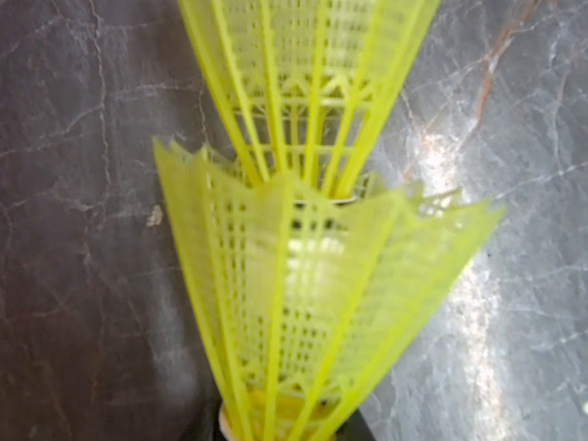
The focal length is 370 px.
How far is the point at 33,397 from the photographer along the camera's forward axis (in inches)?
3.93

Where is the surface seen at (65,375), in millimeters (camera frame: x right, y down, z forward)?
(-63, 40, 100)

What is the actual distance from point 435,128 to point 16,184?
0.403ft

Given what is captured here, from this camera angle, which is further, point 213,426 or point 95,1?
point 95,1

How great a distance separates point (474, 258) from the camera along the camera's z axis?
0.343 feet

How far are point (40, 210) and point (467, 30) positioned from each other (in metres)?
0.13

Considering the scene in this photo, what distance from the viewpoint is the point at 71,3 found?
0.11 meters

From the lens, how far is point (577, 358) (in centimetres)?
10.3

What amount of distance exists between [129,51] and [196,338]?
82mm

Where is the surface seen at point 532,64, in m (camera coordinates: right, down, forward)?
(0.068, -0.042, 0.109)

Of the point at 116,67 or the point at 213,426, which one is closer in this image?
the point at 213,426

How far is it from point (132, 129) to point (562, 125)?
0.404 ft

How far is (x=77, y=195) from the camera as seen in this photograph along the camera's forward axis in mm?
104

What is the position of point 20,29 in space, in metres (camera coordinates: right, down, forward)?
(-0.085, -0.055, 0.108)

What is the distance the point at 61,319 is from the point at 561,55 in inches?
6.24

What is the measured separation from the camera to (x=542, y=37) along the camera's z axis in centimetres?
11.0

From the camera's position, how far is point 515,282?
0.10 m

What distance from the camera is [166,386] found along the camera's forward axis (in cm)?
10.1

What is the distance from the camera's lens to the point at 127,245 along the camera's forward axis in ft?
0.34
